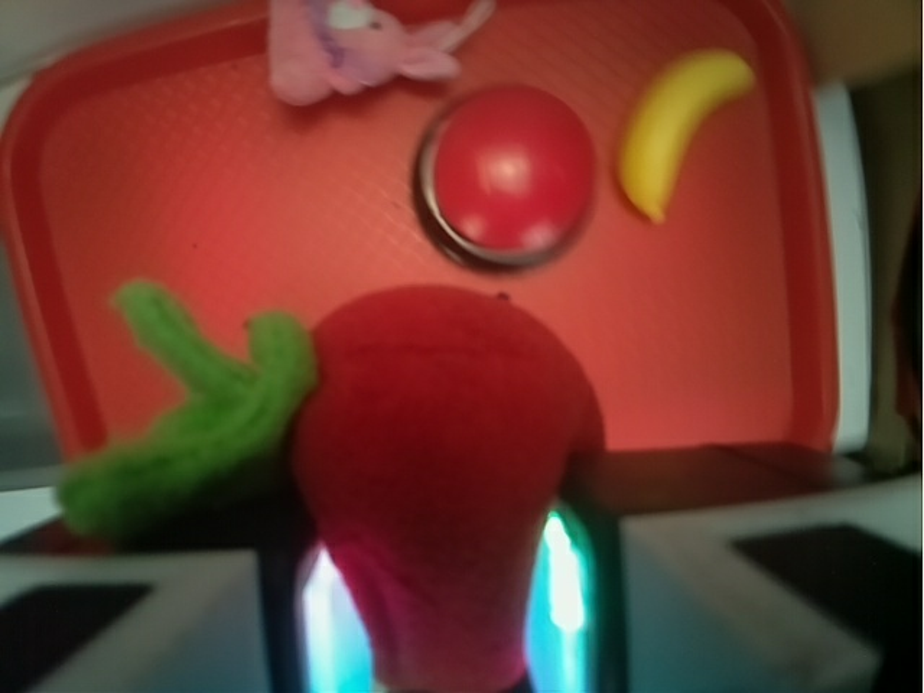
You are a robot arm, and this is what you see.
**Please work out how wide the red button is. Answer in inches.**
Just about 3 in.

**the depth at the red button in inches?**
Somewhere near 8 in.

